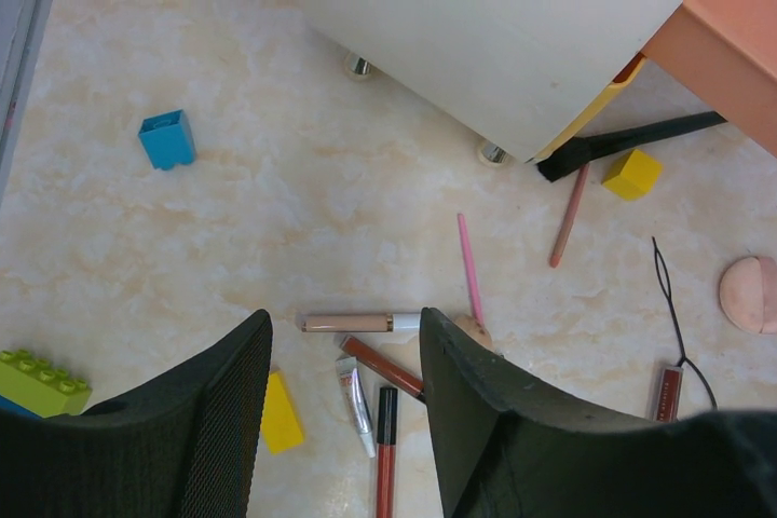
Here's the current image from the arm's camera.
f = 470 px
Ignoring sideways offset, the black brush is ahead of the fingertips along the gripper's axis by 22.0 cm.
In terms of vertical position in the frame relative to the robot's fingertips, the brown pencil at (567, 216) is further up.
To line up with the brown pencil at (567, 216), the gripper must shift right.
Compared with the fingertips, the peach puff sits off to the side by 30.1 cm right.
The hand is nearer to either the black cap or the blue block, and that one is the black cap.
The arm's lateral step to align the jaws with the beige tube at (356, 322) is 0.8 cm right.
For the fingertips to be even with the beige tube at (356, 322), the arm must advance 10.1 cm.
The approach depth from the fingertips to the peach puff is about 12.0 cm.
